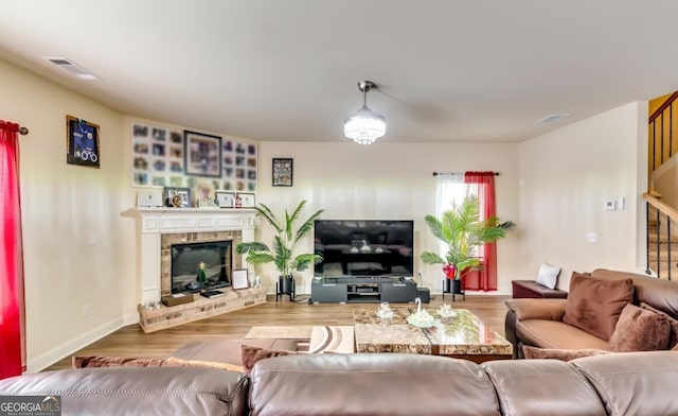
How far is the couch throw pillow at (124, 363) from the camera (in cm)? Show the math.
Endpoints: (72, 362), (165, 362)
True size: about 36.4 cm
Size in the image = 165 - 72 = 93 px
Focal length: about 300 px
Distance = focal length * true size / size in the image = 300 * 36.4 / 93 = 117.4 cm
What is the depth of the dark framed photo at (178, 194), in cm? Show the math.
Endpoints: (162, 196), (191, 196)
True size: about 39.6 cm
Size in the image = 191 - 162 = 29 px
Distance = focal length * true size / size in the image = 300 * 39.6 / 29 = 409.7 cm
